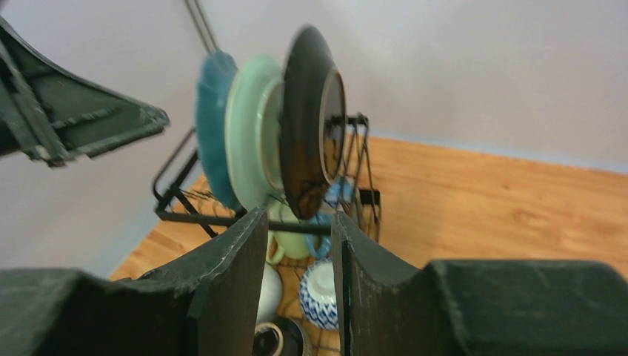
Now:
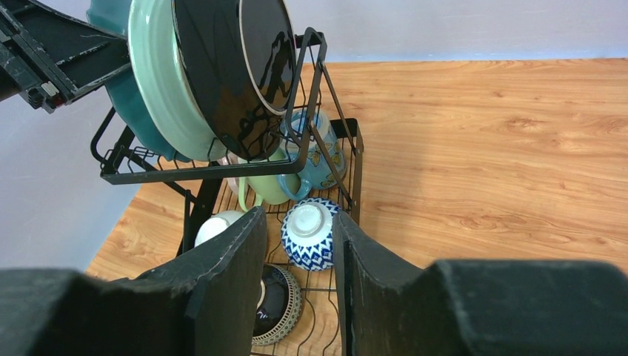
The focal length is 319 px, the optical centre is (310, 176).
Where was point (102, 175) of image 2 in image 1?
[156, 210]
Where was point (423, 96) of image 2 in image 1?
[439, 178]
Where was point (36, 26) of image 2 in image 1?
moved
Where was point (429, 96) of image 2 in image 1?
[443, 179]
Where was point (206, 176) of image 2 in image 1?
hidden
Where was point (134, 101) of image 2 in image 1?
[213, 150]
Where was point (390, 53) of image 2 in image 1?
[411, 135]
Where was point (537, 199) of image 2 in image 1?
hidden
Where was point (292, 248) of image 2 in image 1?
[310, 304]
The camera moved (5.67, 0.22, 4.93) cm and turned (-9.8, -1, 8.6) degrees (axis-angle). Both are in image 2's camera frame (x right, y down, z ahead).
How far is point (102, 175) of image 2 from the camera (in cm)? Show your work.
In image 1: (156, 210)
Lens distortion: small
Corrected for the turn = (156, 210) rotated by (9.8, 1, -8.6) degrees = (167, 177)
Disparity in x = 167 - 102 = 65 px
Pixels from centre = 167 - 310 = -143 px
Depth = (focal length * move right - pixels from centre * move ahead) / disparity = (319 * 5.67 - (-143) * 4.93) / 65 = (1808.73 - (-704.99)) / 65 = 2513.72 / 65 = 38.7 cm
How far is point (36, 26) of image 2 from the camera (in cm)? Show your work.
In image 1: it moved, so can't triangulate
Estimated depth: about 23.4 cm
